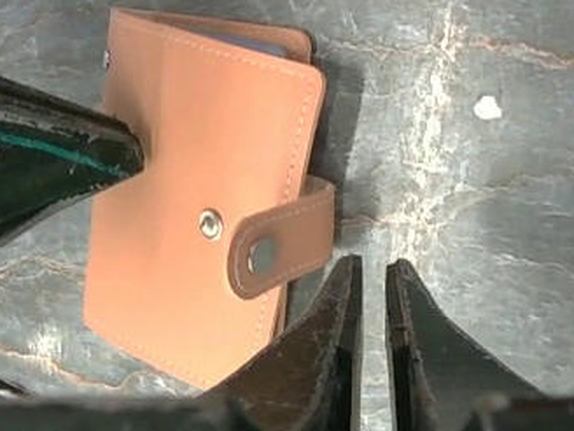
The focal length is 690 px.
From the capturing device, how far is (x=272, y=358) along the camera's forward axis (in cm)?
9.4

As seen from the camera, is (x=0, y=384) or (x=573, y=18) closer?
(x=573, y=18)

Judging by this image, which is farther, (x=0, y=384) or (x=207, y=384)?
(x=0, y=384)

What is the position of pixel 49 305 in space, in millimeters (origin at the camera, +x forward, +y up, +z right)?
(280, -35, -90)

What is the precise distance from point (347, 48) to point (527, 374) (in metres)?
0.104

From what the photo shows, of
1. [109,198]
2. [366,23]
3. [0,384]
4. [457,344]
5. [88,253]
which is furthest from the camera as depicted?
[0,384]

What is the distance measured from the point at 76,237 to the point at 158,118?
0.074 metres

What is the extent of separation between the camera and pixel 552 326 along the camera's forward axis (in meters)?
0.176

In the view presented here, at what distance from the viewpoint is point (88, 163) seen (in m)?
0.203

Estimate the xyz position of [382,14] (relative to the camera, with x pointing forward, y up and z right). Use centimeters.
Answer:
(18.5, 5.5, 2.6)

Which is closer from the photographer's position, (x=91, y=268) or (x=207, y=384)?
(x=207, y=384)

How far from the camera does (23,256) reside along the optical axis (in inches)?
11.13

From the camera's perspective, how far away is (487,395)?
0.076 metres

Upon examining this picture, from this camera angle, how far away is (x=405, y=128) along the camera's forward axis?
0.187m

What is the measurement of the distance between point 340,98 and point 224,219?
0.049m

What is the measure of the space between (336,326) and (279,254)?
0.251 feet

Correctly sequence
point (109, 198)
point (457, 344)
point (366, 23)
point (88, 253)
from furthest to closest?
point (88, 253), point (109, 198), point (366, 23), point (457, 344)

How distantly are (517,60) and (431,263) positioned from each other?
6.1 centimetres

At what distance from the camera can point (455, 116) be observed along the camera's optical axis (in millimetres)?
179

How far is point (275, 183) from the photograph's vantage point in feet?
0.633

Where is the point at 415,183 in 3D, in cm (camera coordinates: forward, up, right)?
(18.9, 0.9, 3.6)

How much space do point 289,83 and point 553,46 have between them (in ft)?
0.229

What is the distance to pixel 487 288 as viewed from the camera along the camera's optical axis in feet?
0.603
